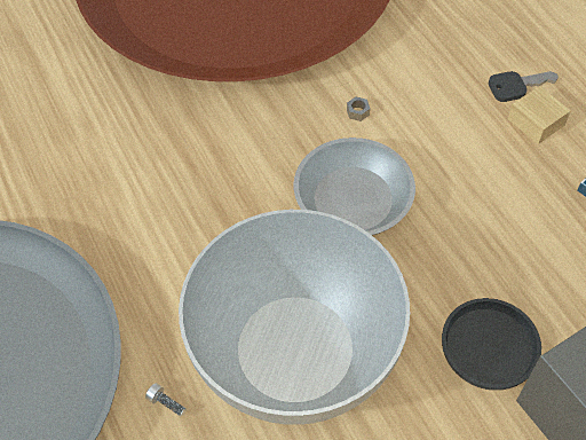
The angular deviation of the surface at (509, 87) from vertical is 90°.
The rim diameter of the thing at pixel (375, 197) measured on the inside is 6.2 centimetres.
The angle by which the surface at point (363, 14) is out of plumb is 58°.
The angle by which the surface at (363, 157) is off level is 51°.
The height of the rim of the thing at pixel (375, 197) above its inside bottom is 1.3 centimetres.
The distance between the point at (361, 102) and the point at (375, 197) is 7.1 centimetres.
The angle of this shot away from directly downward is 34°.
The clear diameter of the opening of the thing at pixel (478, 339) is 4.6 centimetres.
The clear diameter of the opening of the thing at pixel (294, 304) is 10.4 centimetres.
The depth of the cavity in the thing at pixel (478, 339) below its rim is 0.6 centimetres.
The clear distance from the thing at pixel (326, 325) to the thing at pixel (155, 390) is 2.2 centimetres.
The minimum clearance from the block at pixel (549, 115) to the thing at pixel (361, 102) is 8.4 centimetres.
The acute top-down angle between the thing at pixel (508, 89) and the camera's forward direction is 77°.
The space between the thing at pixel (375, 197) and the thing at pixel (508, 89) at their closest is 8.8 centimetres.
